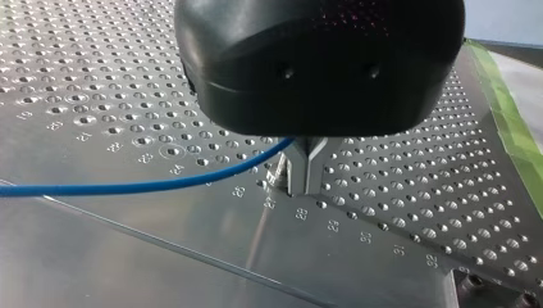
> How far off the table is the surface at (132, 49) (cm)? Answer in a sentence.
Its height is 0.0 centimeters.
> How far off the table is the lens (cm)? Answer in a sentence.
The camera is at 15.2 centimeters.
